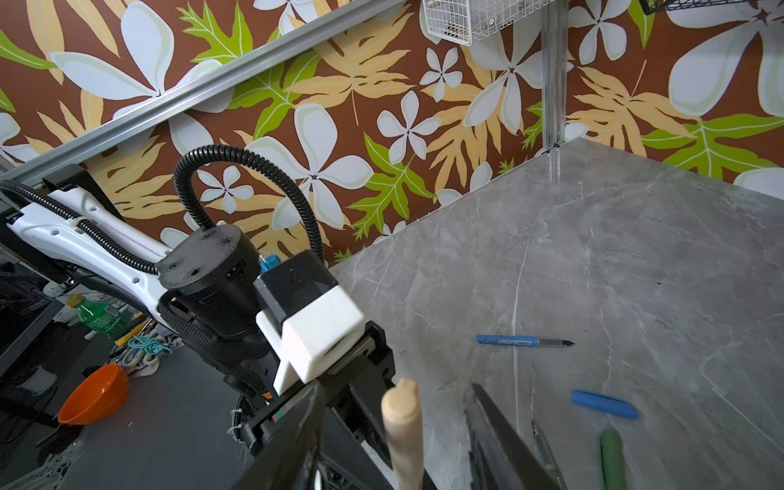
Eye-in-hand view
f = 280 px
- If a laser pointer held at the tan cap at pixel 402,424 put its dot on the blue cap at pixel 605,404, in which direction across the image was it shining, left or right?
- Right.
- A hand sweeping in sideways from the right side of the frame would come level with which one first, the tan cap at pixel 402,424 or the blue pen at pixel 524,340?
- The blue pen.
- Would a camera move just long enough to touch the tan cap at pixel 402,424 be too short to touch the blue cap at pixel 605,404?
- Yes.
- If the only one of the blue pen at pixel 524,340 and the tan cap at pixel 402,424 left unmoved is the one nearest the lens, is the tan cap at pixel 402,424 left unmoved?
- Yes.
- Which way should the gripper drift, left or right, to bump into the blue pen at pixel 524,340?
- Right.
